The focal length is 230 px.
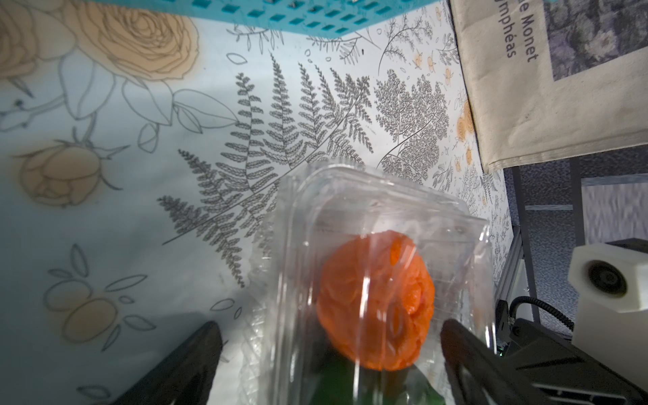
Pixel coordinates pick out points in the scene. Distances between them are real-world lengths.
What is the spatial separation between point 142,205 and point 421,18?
0.29 meters

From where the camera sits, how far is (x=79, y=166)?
0.07 metres

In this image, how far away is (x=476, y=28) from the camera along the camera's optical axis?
289mm

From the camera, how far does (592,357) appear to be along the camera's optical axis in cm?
15.9

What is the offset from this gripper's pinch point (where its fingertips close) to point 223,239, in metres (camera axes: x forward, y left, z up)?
(0.005, 0.046, 0.035)

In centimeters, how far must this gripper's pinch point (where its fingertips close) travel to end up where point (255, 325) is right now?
3.7

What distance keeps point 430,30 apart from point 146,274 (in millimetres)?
314

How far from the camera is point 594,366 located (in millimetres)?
154

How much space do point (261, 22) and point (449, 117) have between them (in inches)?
9.58

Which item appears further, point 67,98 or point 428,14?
point 428,14

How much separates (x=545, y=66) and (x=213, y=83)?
0.37 m

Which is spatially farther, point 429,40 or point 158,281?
point 429,40

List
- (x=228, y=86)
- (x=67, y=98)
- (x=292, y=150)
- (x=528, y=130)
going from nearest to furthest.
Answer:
(x=67, y=98), (x=228, y=86), (x=292, y=150), (x=528, y=130)

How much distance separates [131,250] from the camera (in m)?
0.08

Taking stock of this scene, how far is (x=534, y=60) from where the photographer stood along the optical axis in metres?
0.27

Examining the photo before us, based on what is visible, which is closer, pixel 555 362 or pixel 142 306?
pixel 142 306

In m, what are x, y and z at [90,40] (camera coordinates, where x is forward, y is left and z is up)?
(0.075, 0.079, 0.050)

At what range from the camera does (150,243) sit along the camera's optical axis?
0.08 meters

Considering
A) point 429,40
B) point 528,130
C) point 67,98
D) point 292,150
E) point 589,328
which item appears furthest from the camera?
point 528,130

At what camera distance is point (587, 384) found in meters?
0.15

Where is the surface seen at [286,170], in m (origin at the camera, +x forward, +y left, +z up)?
(0.123, 0.022, 0.016)

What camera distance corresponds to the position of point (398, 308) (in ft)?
0.34

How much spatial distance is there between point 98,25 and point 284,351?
0.14m

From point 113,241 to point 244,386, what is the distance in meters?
0.08

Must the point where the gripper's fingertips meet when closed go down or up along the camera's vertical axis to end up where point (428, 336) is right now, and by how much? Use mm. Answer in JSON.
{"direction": "down", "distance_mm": 65}

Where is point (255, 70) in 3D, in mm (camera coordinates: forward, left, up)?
(113, 36, 61)

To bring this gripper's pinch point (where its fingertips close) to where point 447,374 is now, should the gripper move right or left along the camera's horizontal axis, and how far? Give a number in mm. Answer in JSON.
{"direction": "right", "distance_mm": 43}
